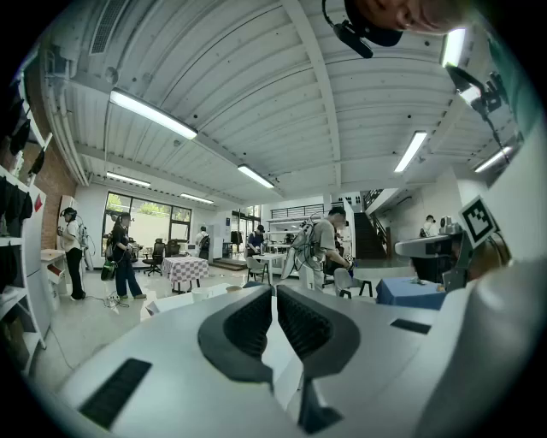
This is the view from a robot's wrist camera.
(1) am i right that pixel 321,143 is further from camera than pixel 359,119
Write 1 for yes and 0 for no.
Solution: 1
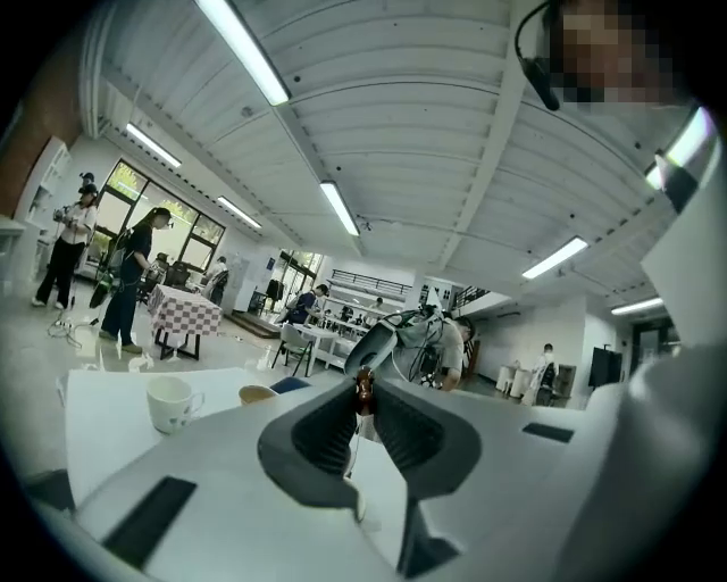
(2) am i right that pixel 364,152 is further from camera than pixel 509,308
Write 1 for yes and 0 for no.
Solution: 0
